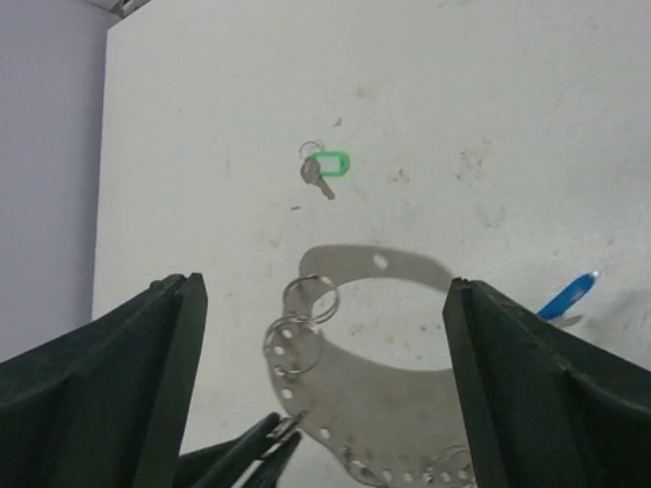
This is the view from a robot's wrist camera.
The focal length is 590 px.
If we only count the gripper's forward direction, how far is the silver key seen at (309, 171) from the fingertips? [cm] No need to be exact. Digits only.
32

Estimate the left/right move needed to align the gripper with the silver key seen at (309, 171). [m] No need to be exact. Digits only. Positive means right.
-0.02

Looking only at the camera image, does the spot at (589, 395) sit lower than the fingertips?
yes

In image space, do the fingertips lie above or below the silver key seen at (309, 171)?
below

